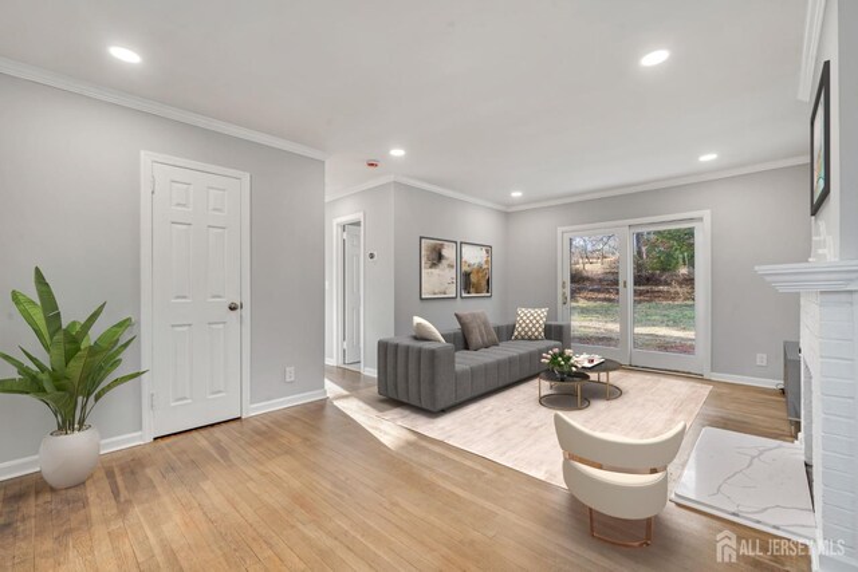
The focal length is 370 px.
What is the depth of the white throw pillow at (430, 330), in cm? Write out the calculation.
Edges: (413, 334), (445, 340)
True span ≈ 32.9 cm
Span in pixels = √((445 - 413)² + (340 - 334)²) = 33 px
Depth = focal length · true span / span in pixels = 370 · 32.9 / 33 = 368.9 cm
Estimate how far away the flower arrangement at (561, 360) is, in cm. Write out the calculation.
Edges: (541, 361), (576, 361)
True span ≈ 33.9 cm
Span in pixels = 576 - 541 = 35 px
Depth = focal length · true span / span in pixels = 370 · 33.9 / 35 = 358.4 cm
